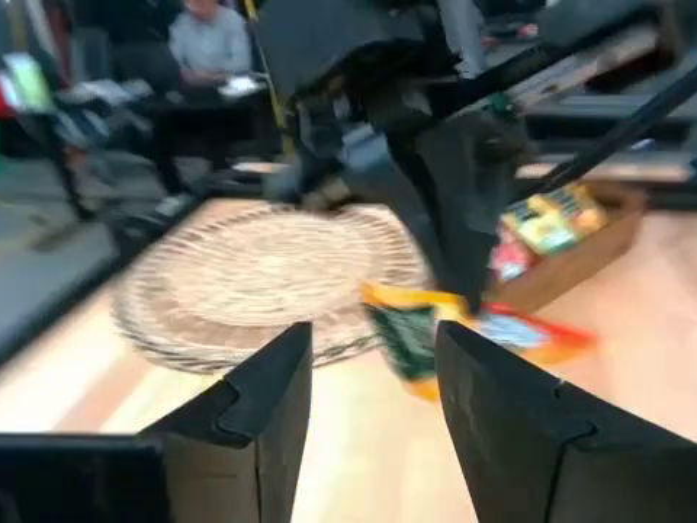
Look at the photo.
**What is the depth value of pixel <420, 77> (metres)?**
Its depth is about 0.195m.

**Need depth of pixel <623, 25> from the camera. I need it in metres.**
About 0.161m.

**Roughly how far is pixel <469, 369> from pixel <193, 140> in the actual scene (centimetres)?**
278.3cm

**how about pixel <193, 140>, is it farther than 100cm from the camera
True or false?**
True.

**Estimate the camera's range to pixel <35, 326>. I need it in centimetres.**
I'd estimate 46.3cm.

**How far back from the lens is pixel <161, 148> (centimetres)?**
Estimated at 266.6cm.

